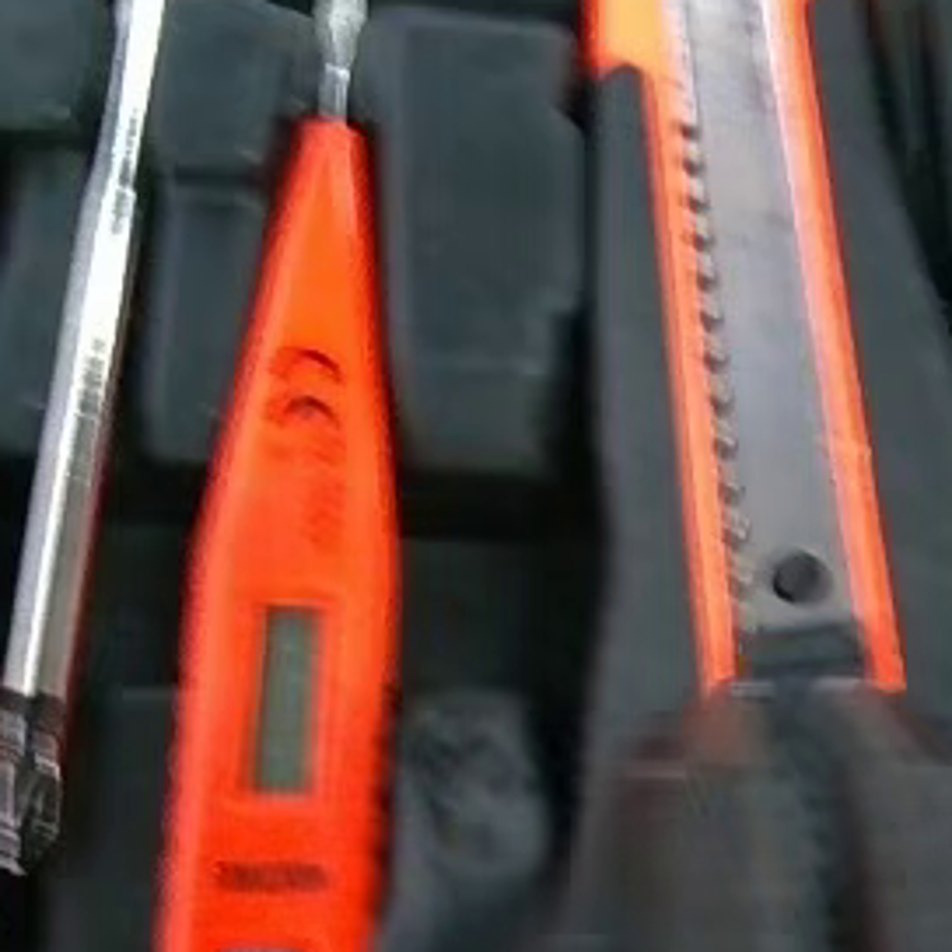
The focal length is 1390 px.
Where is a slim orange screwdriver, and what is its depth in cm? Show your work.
Location: (299, 551)
Edges: (187, 618), (396, 629)
Size in the image = sqrt((396 - 187)**2 + (629 - 618)**2) = 209 px
True size ~ 1.8 cm
Depth = focal length * true size / size in the image = 1390 * 1.8 / 209 = 12.0 cm
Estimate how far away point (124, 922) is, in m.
0.114
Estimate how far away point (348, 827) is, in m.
0.115
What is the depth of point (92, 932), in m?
0.114
